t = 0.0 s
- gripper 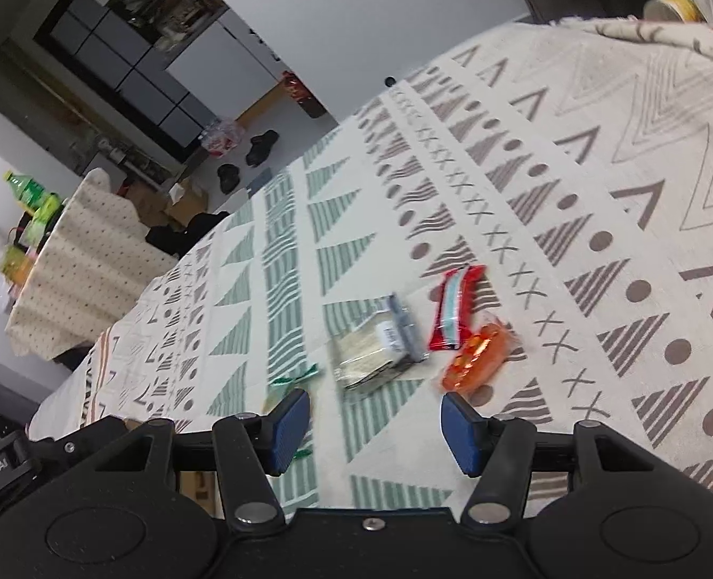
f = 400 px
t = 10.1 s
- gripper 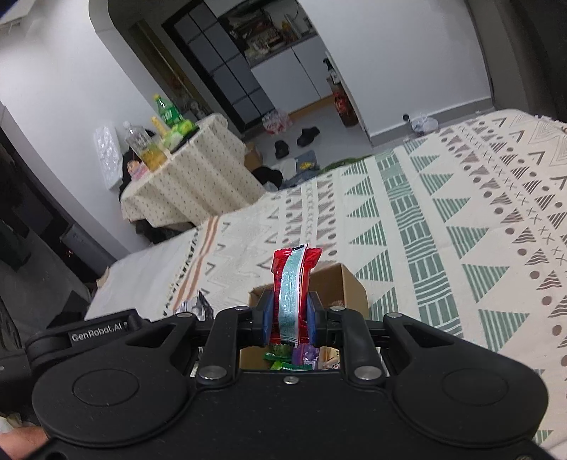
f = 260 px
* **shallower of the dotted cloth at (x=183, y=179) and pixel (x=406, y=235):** Pixel (x=406, y=235)
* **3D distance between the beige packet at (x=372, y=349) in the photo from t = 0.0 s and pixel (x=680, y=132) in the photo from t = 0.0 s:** 286 mm
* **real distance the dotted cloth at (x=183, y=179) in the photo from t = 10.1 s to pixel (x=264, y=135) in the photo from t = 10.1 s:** 2004 mm
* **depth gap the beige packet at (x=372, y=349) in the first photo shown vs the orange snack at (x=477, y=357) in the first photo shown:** 47 mm
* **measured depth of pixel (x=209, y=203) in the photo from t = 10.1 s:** 972 mm
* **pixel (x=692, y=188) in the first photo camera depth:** 189 mm
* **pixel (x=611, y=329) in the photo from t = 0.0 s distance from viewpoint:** 198 mm
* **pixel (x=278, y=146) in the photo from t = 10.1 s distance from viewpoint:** 2099 mm
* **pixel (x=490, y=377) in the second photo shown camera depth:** 43 mm
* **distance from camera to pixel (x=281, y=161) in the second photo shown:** 2060 mm
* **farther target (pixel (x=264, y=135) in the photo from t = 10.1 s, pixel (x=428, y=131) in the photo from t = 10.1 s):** Pixel (x=264, y=135) in the photo from t = 10.1 s
